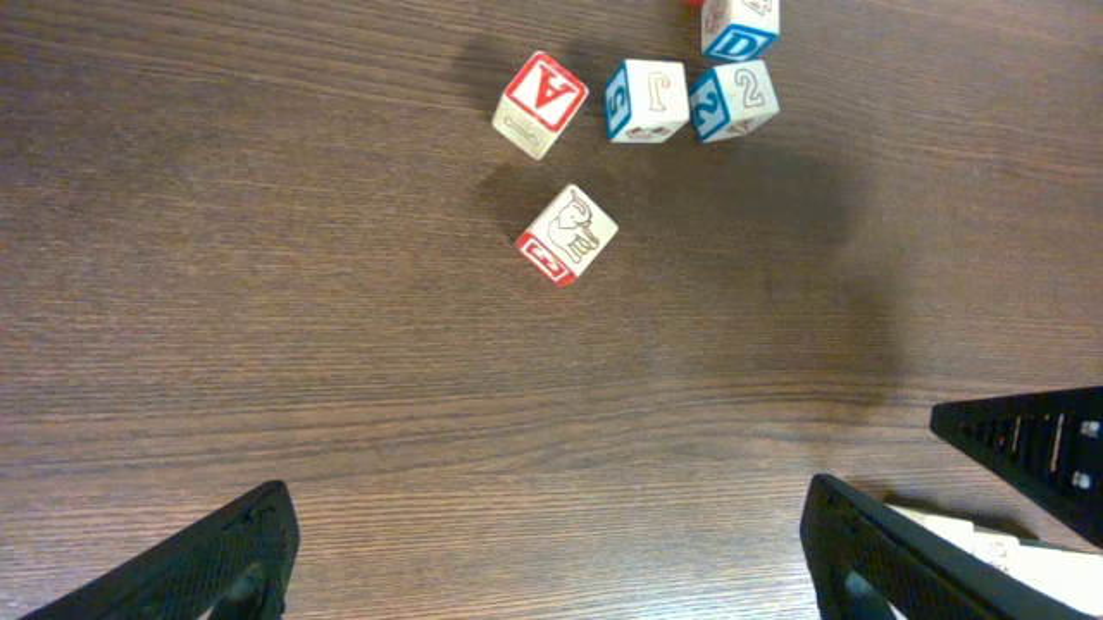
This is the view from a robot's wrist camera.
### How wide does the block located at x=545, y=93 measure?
Best guess: 0.03 m.

